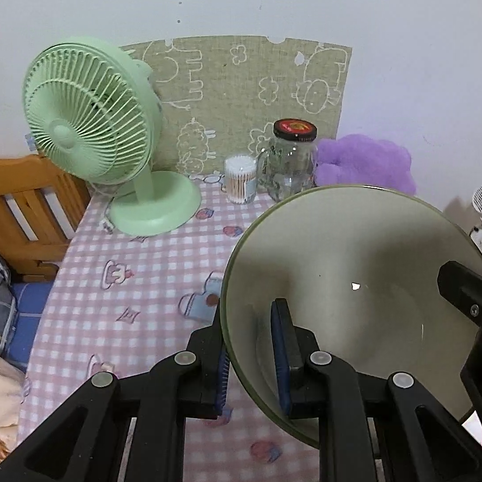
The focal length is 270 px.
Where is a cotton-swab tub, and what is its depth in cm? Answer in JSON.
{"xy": [239, 180], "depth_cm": 44.6}
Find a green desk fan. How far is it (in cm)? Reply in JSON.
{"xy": [92, 120], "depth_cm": 23.1}
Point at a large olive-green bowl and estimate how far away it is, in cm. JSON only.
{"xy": [354, 271], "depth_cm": 14.6}
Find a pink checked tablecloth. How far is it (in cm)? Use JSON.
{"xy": [141, 280], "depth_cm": 36.0}
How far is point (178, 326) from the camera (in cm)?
31.6
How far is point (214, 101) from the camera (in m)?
0.442
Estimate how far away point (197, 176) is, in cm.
53.3
